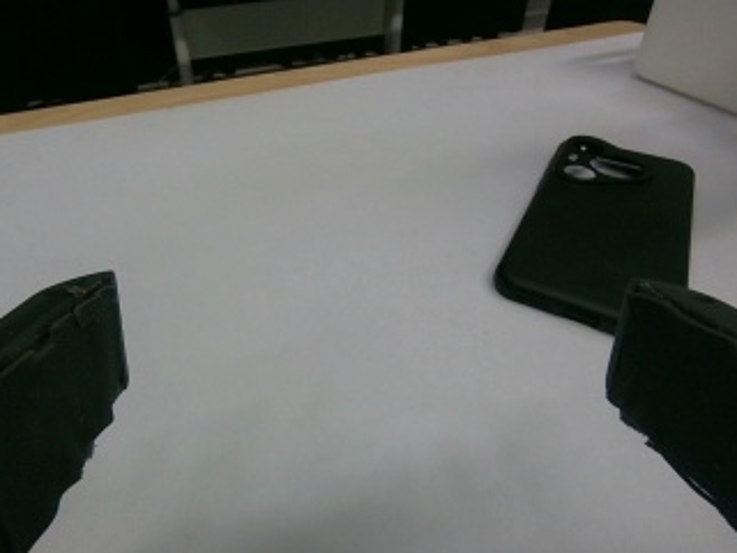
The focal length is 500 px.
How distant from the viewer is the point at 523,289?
227 millimetres

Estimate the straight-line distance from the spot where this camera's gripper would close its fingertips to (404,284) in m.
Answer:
0.124

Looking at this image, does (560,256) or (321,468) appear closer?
(321,468)

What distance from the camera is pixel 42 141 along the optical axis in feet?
1.086

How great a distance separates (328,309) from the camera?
222mm

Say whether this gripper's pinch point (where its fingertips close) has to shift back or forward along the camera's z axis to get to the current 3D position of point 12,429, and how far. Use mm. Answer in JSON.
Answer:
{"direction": "back", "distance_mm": 57}

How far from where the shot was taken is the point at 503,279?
23.2 centimetres

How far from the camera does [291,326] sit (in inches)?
8.40

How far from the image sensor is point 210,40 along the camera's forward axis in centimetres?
155.5

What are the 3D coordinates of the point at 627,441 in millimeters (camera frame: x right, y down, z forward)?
(89, 57, 182)

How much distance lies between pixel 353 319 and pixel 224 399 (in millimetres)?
65

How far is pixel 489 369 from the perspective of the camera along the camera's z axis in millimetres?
202

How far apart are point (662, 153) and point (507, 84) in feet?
0.465

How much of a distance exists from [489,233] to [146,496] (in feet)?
0.659

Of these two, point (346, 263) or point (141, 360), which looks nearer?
point (141, 360)

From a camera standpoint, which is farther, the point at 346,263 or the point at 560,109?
the point at 560,109

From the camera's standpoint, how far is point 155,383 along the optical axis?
0.186 meters

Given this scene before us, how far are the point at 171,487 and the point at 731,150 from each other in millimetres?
393

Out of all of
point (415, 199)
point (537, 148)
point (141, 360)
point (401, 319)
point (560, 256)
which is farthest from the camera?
point (537, 148)

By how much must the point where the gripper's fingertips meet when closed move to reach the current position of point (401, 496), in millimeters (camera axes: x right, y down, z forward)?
(12, 63, 47)

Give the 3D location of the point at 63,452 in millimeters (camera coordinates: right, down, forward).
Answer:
(-43, 25, 67)

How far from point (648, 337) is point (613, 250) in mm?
176

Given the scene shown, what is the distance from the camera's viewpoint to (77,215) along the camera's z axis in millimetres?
267

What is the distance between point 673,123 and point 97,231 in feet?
1.309

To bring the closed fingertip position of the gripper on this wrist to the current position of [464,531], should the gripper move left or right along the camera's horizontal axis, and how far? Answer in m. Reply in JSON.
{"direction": "right", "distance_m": 0.030}

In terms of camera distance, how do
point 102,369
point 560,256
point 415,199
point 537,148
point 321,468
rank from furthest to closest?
point 537,148, point 415,199, point 560,256, point 321,468, point 102,369

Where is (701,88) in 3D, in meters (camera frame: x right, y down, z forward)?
(0.255, -0.145, 0.409)
